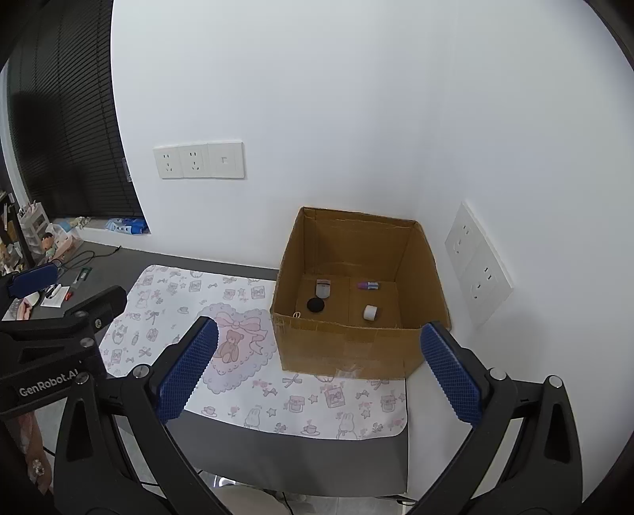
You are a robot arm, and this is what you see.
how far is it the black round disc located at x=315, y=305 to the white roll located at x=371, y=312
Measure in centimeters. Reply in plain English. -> 13.6 centimeters or so.
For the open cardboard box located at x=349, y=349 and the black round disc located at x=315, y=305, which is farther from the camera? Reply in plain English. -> I'd go with the black round disc.
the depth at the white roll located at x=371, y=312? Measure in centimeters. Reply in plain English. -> 56.5 centimeters.
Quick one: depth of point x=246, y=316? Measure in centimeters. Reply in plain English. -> Roughly 57.5 centimeters.
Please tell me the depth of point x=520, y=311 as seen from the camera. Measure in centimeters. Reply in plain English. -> Looks like 18.5 centimeters.
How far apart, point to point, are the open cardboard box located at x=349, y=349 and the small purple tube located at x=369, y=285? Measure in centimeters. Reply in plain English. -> ~29.5 centimeters
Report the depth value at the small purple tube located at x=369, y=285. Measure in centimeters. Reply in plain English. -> Close to 64.1 centimeters.
